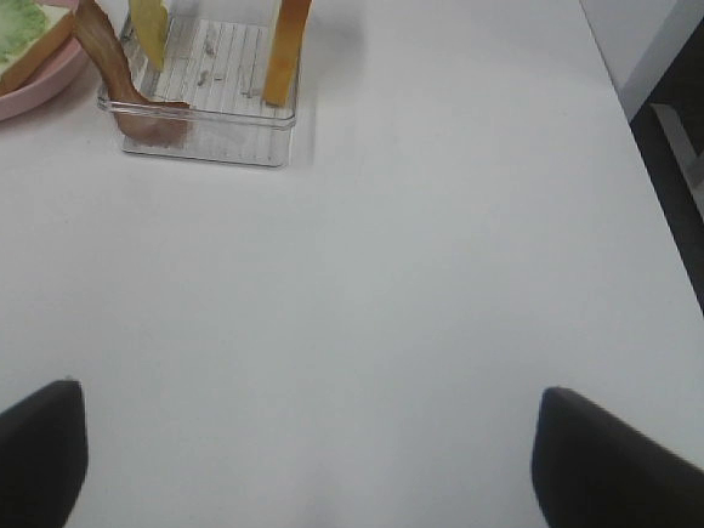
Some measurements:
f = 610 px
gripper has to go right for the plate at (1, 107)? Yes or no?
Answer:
No
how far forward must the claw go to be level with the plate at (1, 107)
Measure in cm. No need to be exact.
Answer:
34cm
